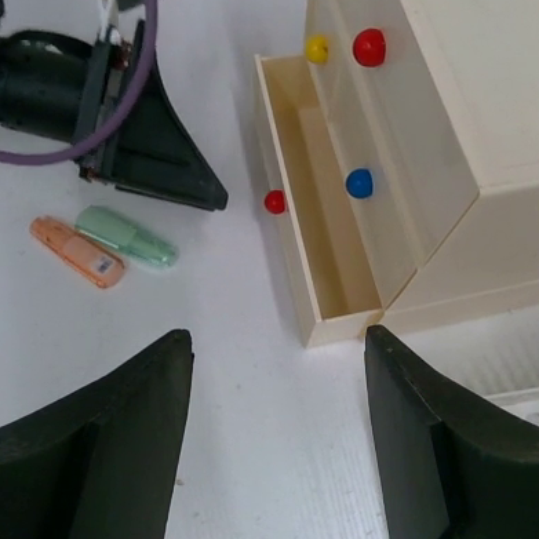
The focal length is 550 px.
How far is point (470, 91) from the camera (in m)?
0.226
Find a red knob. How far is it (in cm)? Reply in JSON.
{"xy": [370, 46], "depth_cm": 27.5}
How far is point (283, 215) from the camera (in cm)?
42.7
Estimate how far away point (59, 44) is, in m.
0.324
